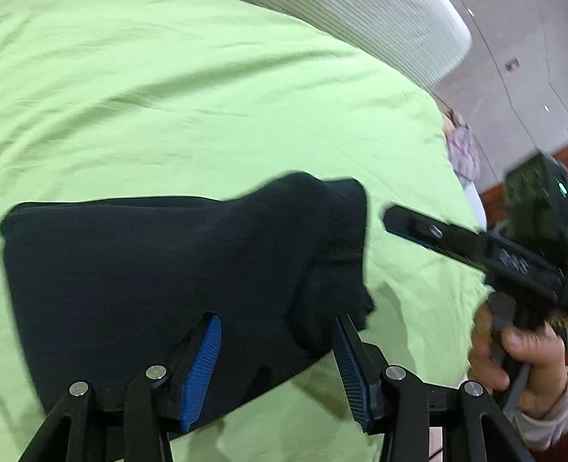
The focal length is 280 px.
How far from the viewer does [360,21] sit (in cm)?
47.4

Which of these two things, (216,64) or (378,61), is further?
(378,61)

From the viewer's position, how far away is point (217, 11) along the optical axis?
31.5 centimetres

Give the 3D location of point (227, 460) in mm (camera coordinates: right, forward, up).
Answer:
(-43, 151, -173)

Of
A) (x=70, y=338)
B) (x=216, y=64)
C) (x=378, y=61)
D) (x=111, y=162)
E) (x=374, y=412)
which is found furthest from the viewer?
(x=378, y=61)

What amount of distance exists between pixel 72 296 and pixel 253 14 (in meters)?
0.458

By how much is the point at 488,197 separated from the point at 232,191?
8.201 feet

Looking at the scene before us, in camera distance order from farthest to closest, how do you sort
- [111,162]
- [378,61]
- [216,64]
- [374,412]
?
1. [378,61]
2. [216,64]
3. [111,162]
4. [374,412]

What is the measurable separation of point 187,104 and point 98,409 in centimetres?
28.2

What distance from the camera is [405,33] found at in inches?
20.94

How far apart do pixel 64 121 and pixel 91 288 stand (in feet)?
0.541

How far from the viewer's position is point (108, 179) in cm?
19.3

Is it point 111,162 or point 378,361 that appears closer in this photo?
point 378,361

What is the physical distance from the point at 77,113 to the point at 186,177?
5.22 inches

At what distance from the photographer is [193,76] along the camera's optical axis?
0.271 metres

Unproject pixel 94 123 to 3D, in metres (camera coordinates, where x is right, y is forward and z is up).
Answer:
(-0.175, 0.198, 0.102)

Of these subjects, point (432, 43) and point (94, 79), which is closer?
point (94, 79)

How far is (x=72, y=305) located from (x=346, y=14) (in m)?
0.666

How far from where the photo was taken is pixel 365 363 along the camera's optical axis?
8.0cm

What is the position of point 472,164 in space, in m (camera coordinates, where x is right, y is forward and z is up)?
(1.107, 1.305, 0.404)

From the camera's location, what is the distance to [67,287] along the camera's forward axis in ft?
0.422

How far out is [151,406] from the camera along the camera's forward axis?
5.5 cm

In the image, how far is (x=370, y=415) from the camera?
0.197ft
